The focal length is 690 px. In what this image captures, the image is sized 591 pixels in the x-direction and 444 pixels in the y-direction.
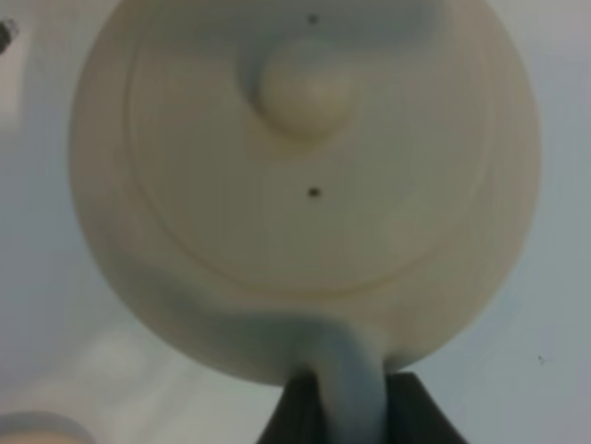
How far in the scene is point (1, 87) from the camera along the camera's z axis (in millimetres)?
184

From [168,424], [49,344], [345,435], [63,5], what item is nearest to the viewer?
[345,435]

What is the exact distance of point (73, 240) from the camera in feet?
0.716

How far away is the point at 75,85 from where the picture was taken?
0.645ft

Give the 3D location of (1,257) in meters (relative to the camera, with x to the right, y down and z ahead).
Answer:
(-0.082, 0.010, 0.200)

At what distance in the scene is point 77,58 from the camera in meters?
0.198

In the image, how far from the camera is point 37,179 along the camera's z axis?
201 mm

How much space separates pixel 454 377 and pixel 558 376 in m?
0.049

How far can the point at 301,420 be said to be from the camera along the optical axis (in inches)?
3.85

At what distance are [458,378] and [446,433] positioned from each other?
244 millimetres

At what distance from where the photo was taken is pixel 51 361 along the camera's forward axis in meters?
0.227

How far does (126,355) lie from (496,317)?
0.549 feet

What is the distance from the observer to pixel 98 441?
10.00 inches

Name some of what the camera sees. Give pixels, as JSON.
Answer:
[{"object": "brown teapot", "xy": [302, 162]}]

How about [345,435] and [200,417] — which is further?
[200,417]

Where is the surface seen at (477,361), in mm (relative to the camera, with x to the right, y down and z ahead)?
(86, 66, 325)

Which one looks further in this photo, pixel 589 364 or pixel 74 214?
pixel 589 364
